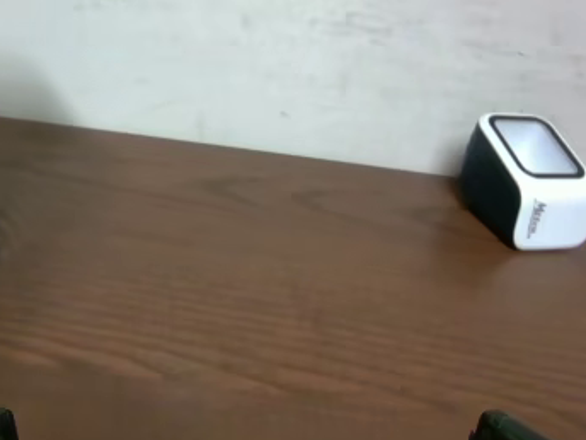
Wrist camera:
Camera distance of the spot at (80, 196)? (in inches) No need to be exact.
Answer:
19
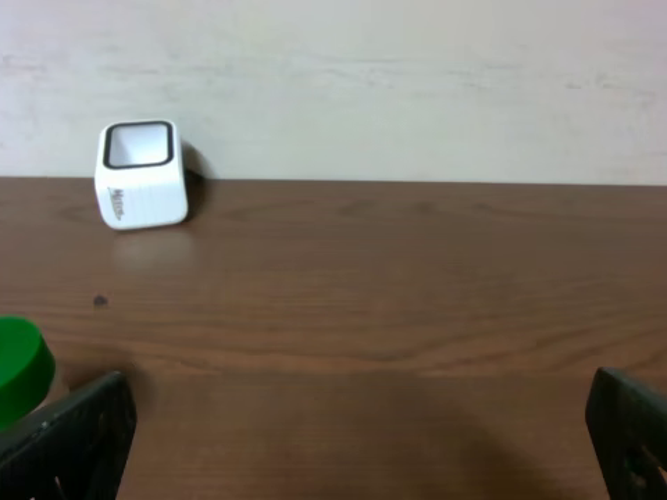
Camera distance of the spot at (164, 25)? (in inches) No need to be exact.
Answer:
21
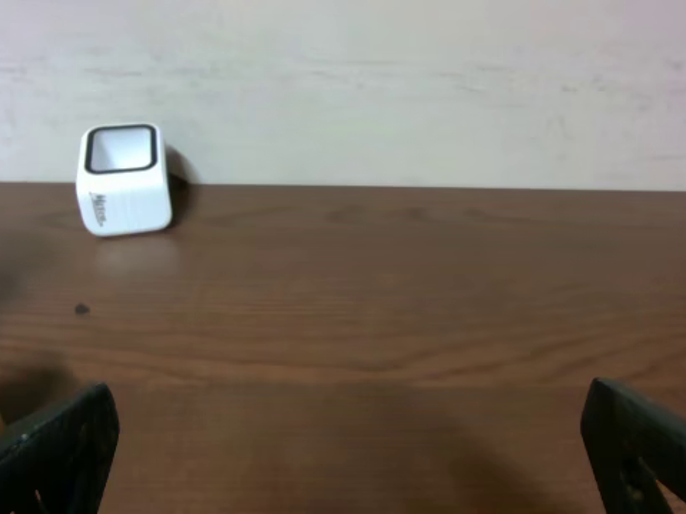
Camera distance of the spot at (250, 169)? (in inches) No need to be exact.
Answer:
24
